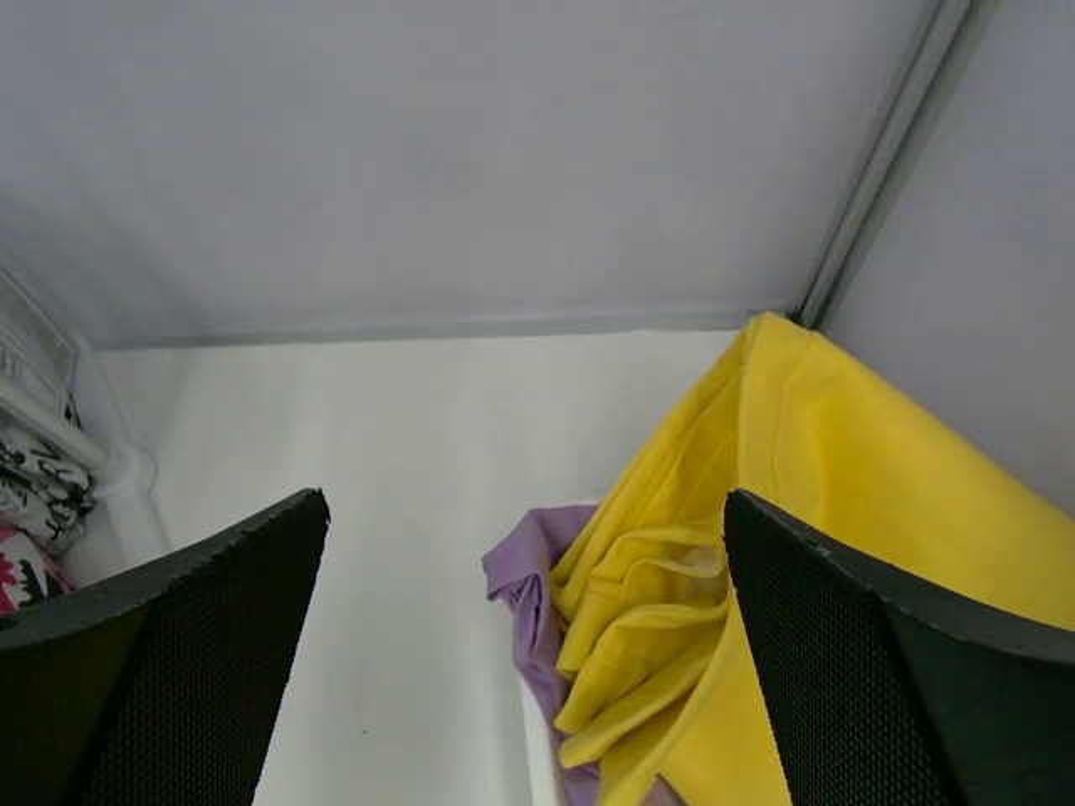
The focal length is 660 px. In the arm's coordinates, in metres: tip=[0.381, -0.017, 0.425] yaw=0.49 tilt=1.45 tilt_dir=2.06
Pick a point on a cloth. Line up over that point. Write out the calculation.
Cloth: at (790, 420)
Spot straight below the gripper: (550, 691)
Offset right in the picture ≈ 0.122 m
Offset up in the picture ≈ 0.108 m
Picture right, in the arm's axes = (cos(yaw), sin(yaw)) = (cos(0.49), sin(0.49)) = (0.882, 0.471)
Picture up, in the arm's axes = (-sin(yaw), cos(yaw)) = (-0.471, 0.882)
Move = offset right × picture right + offset up × picture up = 0.122 × (0.882, 0.471) + 0.108 × (-0.471, 0.882) = (0.057, 0.153) m
Target = tip + move = (0.381, -0.017) + (0.057, 0.153) = (0.438, 0.136) m
Distance to move = √(0.057² + 0.153²) = 0.163 m
Lined up before moving (within 0.02 m)? 0.163 ≥ 0.02, so no
